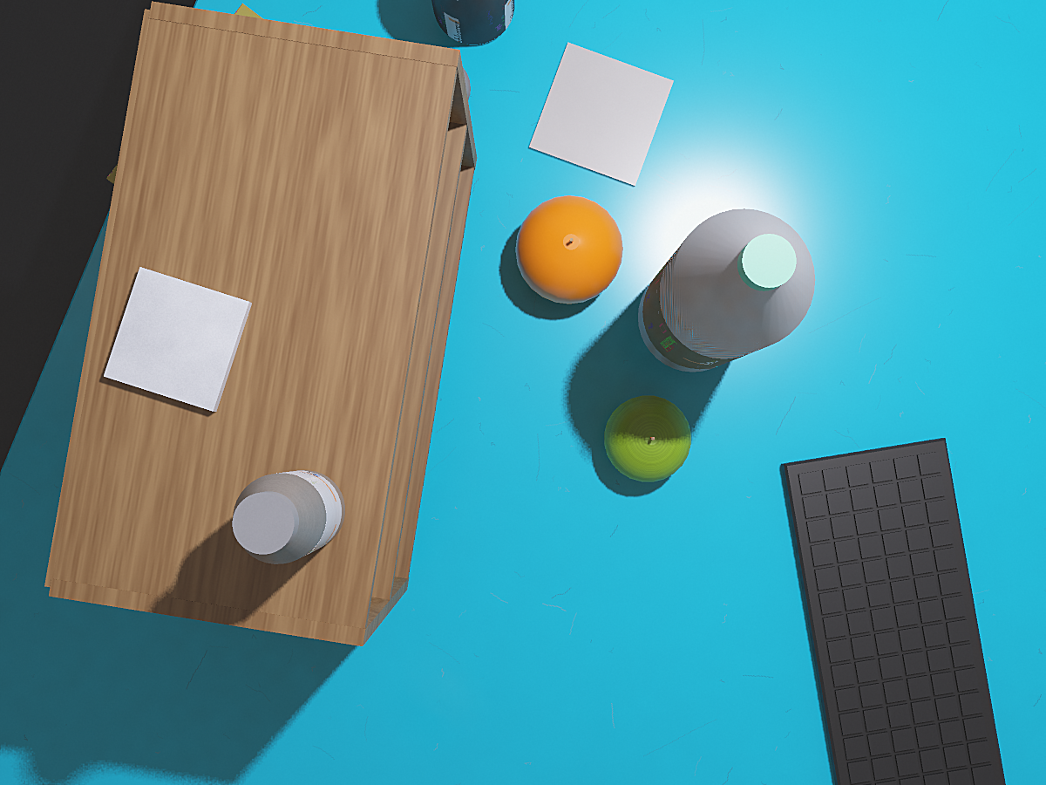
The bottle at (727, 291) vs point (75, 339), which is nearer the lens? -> The bottle at (727, 291)
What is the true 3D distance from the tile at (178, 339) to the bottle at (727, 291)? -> Approx. 319 millimeters
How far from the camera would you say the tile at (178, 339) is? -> Approx. 714 millimeters
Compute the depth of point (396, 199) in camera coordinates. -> Approx. 725 millimeters
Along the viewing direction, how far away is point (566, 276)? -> Approx. 930 millimeters
